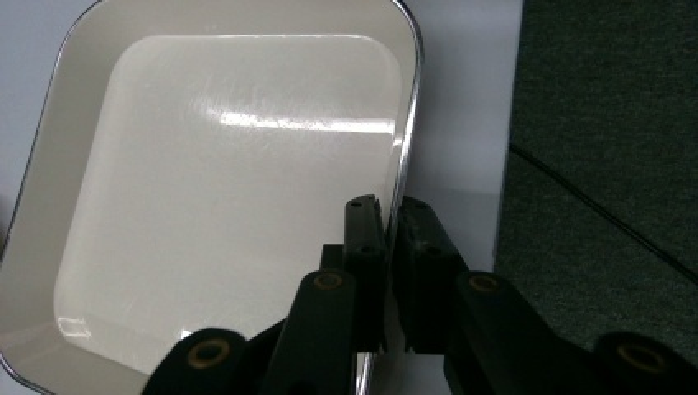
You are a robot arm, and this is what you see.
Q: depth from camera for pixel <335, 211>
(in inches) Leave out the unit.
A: 4.4
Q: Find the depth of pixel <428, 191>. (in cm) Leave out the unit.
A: 11.4
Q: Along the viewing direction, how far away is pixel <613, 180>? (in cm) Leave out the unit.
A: 63.9
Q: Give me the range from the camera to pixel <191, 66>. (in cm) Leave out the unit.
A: 15.5
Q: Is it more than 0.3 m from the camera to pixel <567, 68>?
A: yes
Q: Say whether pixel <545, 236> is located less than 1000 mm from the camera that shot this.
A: yes
